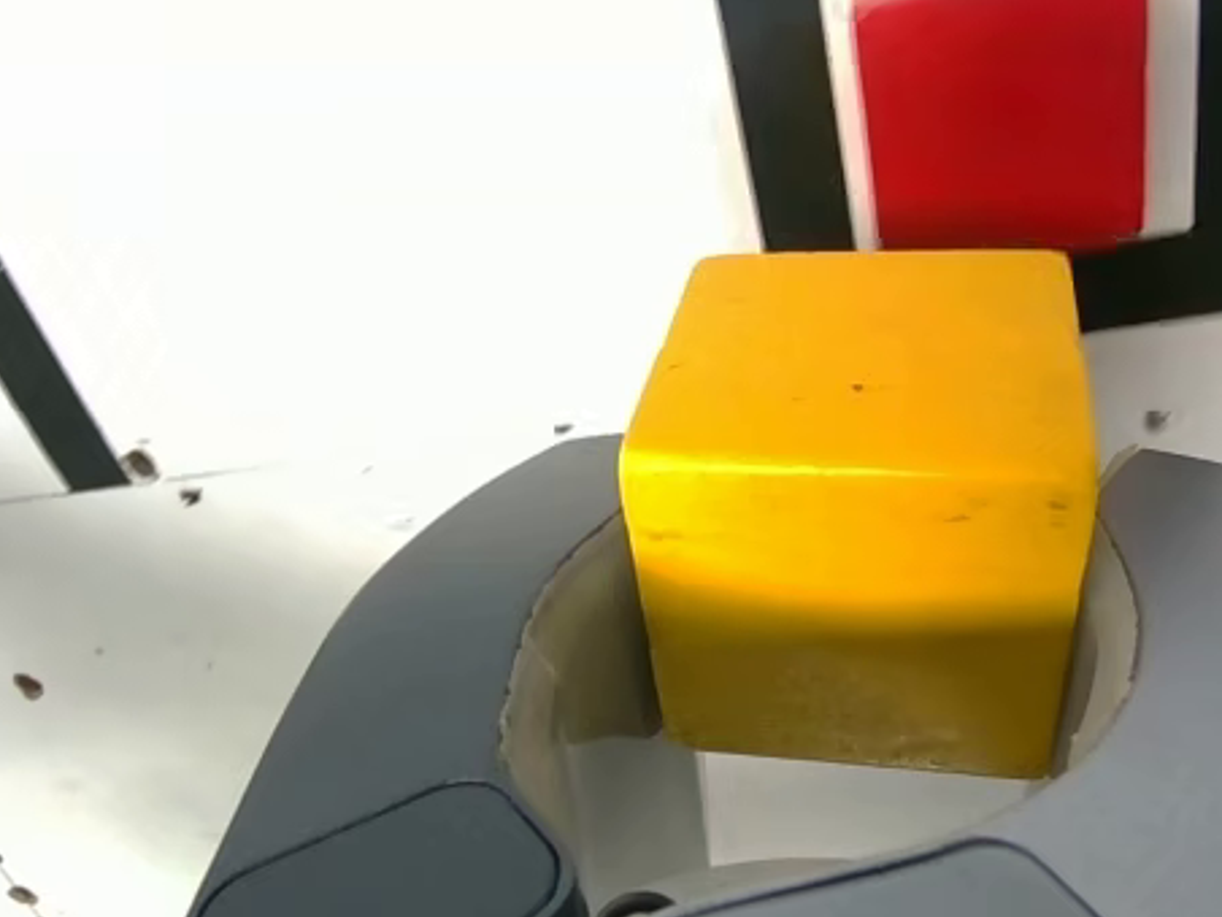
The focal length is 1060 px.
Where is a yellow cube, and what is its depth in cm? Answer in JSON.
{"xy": [863, 509], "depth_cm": 9.0}
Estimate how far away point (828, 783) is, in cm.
28.1
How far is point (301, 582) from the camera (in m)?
0.278
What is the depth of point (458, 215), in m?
0.215
